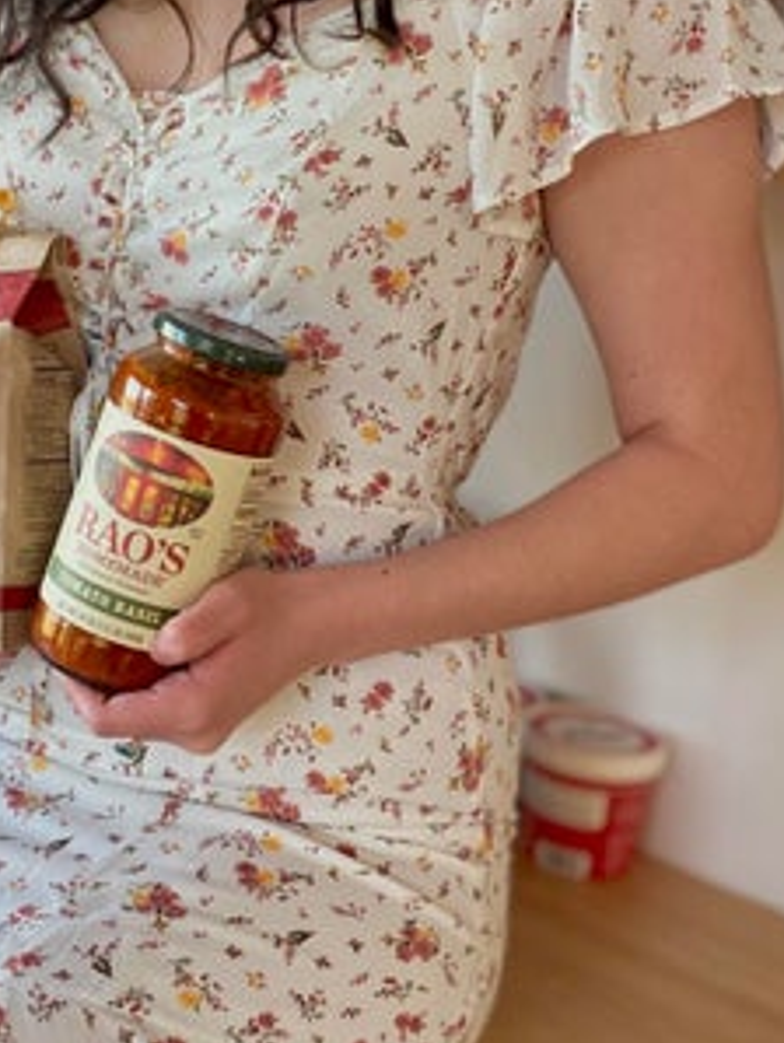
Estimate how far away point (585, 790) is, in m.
1.388
